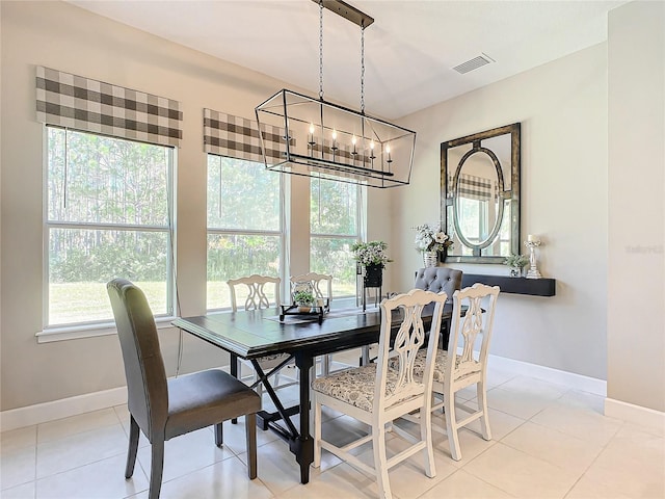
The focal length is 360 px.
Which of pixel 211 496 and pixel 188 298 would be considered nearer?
pixel 211 496

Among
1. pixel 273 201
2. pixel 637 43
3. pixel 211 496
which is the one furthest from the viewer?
pixel 273 201

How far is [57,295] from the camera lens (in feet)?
9.19

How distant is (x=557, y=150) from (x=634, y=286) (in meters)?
1.52

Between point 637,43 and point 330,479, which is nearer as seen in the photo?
point 330,479

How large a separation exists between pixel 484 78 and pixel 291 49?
212 cm

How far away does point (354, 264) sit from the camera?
4.83 m

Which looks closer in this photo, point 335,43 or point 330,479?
point 330,479

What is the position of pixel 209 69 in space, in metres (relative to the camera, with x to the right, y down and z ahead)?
(-1.18, -1.73, 3.48)

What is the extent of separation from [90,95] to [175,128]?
0.65m

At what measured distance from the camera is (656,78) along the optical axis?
263 cm

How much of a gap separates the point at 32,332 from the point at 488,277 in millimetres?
4098

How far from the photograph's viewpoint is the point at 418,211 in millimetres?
4871

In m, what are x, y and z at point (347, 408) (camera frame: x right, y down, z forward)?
(0.08, 0.88, 2.01)

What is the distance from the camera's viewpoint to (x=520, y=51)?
11.2 ft

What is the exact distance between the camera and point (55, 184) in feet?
9.11

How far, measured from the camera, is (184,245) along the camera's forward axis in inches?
131

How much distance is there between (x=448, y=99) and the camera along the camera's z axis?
448 centimetres

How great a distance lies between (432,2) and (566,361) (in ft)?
11.1

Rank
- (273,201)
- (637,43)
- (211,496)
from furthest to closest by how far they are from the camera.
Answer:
(273,201)
(637,43)
(211,496)

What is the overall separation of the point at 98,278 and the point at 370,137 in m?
3.60

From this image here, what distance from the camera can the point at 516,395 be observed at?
3256 millimetres

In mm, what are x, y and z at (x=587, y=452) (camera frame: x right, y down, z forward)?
(1630, 1298, 2320)
